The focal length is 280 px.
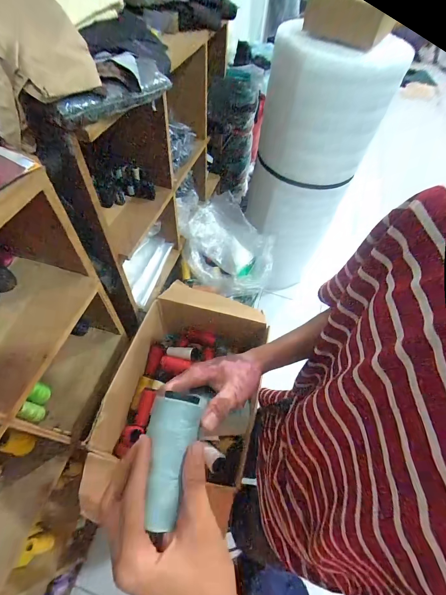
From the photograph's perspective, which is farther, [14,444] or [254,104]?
[254,104]

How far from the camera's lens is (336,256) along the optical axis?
64.71 inches

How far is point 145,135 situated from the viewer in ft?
2.53

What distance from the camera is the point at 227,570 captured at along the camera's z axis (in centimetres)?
22.3

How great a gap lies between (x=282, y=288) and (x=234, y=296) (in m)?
0.74

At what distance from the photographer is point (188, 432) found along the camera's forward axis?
0.27 metres

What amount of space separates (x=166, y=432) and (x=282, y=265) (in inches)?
60.20

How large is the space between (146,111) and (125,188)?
0.893 ft

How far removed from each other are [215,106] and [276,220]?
1.852ft

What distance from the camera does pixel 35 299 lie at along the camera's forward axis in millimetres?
627

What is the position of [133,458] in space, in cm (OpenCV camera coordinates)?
(-8.0, 14.5, 25.5)

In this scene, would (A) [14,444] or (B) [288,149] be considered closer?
(A) [14,444]

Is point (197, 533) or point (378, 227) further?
point (378, 227)

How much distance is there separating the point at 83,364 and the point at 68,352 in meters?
0.06

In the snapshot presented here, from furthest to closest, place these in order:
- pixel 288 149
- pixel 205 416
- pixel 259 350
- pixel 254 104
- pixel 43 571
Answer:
pixel 254 104
pixel 288 149
pixel 43 571
pixel 259 350
pixel 205 416

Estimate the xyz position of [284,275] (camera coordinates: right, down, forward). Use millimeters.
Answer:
(384, -138, 1759)

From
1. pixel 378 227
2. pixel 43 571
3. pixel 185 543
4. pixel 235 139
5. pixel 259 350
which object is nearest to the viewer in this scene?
pixel 185 543

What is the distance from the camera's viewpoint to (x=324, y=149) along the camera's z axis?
3.698ft

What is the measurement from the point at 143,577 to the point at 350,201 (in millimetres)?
1557

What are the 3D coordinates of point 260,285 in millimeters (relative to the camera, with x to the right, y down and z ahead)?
(153, -48, 1149)

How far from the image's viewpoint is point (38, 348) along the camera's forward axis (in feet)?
1.86

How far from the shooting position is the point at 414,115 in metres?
1.13

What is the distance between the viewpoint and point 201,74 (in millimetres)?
999
